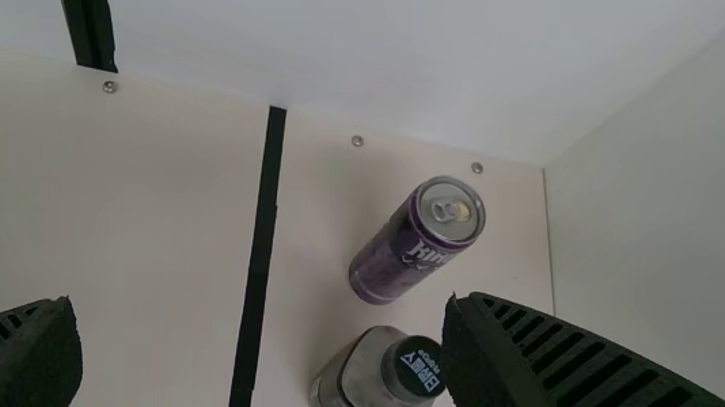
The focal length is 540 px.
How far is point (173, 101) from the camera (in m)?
0.533
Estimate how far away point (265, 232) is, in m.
0.508
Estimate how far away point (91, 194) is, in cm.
48.1
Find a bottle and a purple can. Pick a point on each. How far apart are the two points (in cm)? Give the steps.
Bottle: at (375, 385), depth ≈ 34.0 cm
Purple can: at (407, 243), depth ≈ 39.6 cm
Difference in the image plane ≈ 9.9 cm
Depth difference = 39.6 - 34.0 = 5.6 cm
Distance = sqrt(difference in the image plane^2 + depth difference^2) = sqrt(9.9^2 + 5.6^2) = 11.4 cm
